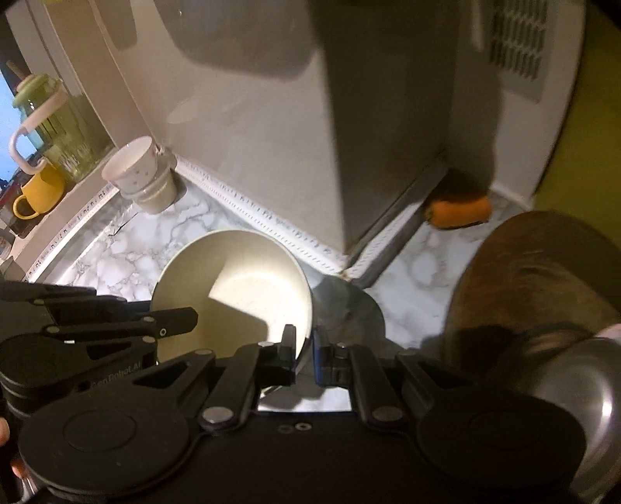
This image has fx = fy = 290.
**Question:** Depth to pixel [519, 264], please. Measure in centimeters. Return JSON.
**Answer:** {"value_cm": 25.8}

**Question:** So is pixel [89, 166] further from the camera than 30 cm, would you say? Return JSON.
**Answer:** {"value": true}

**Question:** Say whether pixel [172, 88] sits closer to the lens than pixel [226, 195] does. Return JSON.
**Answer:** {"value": true}

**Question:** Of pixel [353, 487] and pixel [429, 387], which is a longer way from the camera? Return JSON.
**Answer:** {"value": "pixel [429, 387]"}

